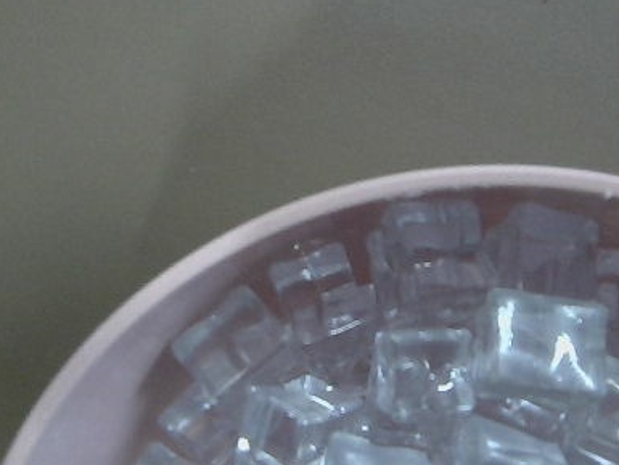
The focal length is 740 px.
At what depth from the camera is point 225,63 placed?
0.221 meters

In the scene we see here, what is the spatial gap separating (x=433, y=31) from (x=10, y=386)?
0.572ft

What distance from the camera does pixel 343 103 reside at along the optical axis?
0.725 ft

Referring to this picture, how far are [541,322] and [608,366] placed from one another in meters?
0.036

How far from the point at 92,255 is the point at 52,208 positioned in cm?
1.9

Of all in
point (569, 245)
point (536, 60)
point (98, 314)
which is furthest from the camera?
point (98, 314)

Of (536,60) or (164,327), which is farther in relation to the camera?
(536,60)

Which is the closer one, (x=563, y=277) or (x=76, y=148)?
(x=563, y=277)

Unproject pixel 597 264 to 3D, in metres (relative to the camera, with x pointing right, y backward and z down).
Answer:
(0.066, -0.169, 0.007)

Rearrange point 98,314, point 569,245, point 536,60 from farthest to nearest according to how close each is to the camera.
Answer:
point 98,314
point 536,60
point 569,245

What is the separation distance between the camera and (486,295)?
0.538ft

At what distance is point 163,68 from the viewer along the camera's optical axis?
223mm

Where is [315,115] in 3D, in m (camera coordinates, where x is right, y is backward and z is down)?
(0.002, -0.222, -0.035)

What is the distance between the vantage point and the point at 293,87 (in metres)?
0.221

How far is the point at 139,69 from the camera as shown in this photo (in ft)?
0.734

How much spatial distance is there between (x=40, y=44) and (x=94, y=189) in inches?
1.83

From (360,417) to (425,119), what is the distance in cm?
9.0

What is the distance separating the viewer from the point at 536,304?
0.152 m

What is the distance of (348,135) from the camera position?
22.3 cm

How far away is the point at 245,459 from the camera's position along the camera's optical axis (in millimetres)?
188

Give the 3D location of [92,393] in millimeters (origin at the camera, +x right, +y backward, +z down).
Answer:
(-43, -152, 32)

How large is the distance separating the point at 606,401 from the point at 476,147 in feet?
0.270
